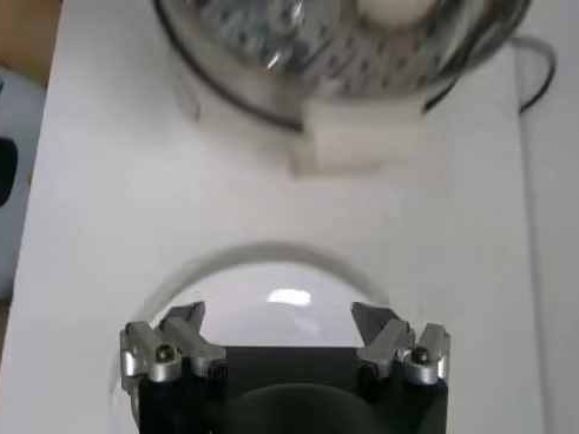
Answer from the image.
Question: How far into the scene is the bare plate near <275, 295>, counting from the camera? [cm] Answer in JSON.
Answer: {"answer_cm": 41.6}

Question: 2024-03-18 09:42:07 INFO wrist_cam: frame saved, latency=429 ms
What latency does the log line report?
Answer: 429 ms

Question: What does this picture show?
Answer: It shows a black and silver gripper above a white plate on a white table, with a round appliance that has a perforated metal surface at the far side.

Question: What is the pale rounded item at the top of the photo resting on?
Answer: It is resting on a metal surface with holes in it.

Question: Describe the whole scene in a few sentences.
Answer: A robot gripper with two metal fingers reaches in from the bottom of the view over a white table. A white plate lies beneath it, and at the top is a blurry round appliance with a metal surface full of holes and a pale rounded item on it. A dark cord runs off to the right of the appliance.

